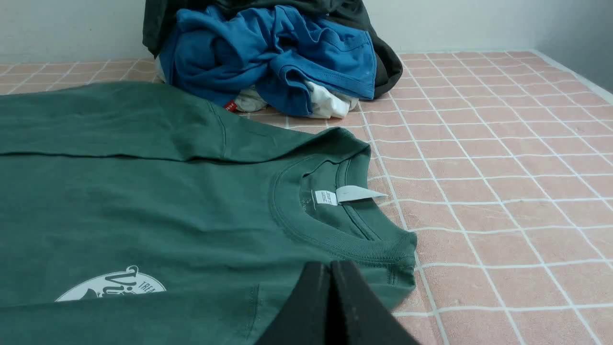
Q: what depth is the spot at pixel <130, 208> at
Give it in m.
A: Maybe 0.343 m.
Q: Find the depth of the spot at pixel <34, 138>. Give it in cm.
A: That's 43.0 cm.
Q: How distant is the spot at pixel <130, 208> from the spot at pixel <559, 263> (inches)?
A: ~13.0 in
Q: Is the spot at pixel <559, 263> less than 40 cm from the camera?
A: Yes
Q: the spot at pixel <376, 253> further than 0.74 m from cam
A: No
